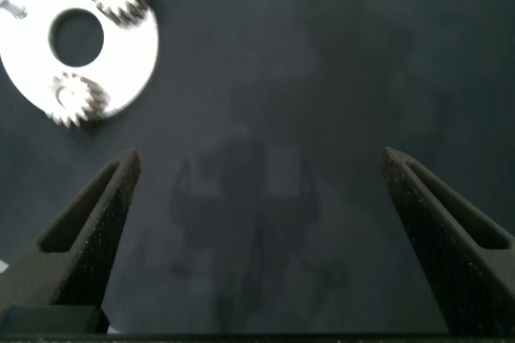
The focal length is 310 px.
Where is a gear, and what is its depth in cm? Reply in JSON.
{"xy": [77, 91], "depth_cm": 25.7}
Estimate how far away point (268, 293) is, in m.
0.290
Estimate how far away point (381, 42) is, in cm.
26.4
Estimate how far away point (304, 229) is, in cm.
28.3
